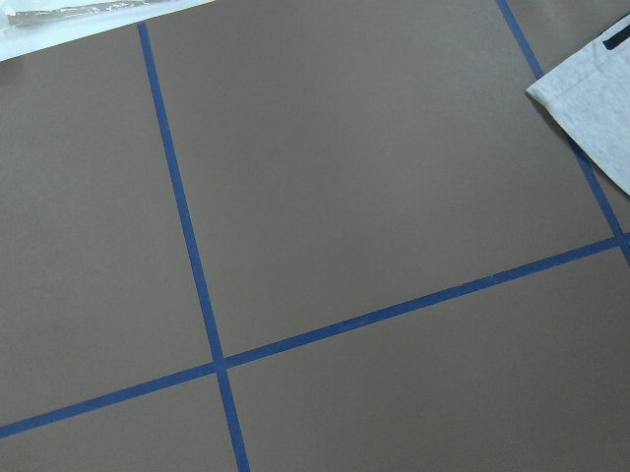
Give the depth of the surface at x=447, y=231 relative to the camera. 453 millimetres.
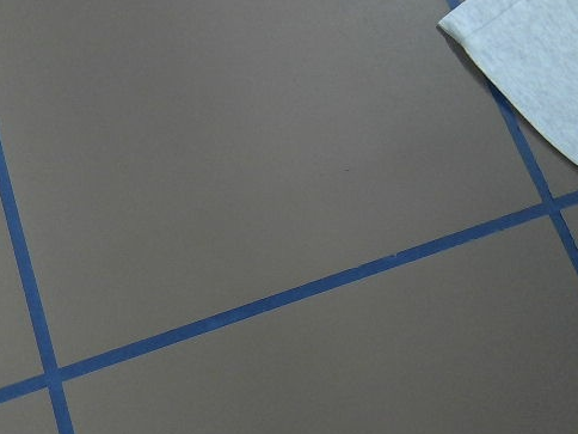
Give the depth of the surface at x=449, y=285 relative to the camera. 433 millimetres.
